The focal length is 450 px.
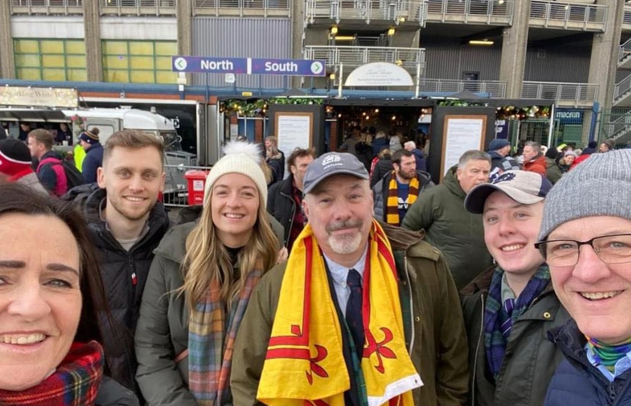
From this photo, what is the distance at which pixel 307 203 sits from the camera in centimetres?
221

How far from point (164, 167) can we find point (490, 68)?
32.3 m

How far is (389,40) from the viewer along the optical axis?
924 inches

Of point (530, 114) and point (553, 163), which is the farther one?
point (530, 114)

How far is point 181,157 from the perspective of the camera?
14115mm

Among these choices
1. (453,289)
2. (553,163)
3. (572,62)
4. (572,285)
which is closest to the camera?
(572,285)

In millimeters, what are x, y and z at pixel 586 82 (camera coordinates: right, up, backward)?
(18185, 8062, -31491)

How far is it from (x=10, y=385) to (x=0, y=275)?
27 centimetres

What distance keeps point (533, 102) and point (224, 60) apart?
30.7 ft

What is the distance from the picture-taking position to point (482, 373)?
2.05m

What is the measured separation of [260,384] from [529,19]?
29534 mm

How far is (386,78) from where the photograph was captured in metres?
12.7

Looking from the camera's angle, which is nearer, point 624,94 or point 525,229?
point 525,229

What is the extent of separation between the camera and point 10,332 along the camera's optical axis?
3.40 feet

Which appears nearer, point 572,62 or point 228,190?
point 228,190

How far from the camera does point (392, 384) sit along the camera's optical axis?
185 cm

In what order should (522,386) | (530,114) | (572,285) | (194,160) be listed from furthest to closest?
(194,160) > (530,114) > (522,386) > (572,285)

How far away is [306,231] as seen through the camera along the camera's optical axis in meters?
2.23

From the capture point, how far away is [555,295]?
1792mm

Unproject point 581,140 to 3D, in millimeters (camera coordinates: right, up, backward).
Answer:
(15102, 3509, -26475)

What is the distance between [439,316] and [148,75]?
25.5 m

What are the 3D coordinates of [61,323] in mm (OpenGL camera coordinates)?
(-675, -319, -1143)

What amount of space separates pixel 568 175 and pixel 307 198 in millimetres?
1152
